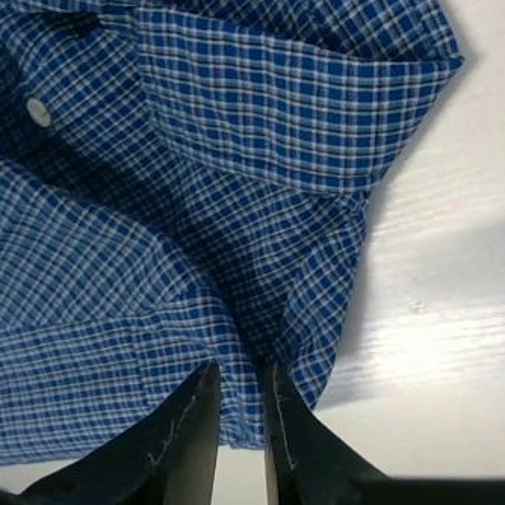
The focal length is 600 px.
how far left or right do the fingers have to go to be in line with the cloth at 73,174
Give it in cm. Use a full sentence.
The side-to-side move that centers the gripper on the cloth at 73,174 is 7.9 centimetres to the left.
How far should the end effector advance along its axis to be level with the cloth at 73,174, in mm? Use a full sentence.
Ignoring sideways offset, the cloth at 73,174 is ahead of the fingertips along the tool axis by 129 millimetres.
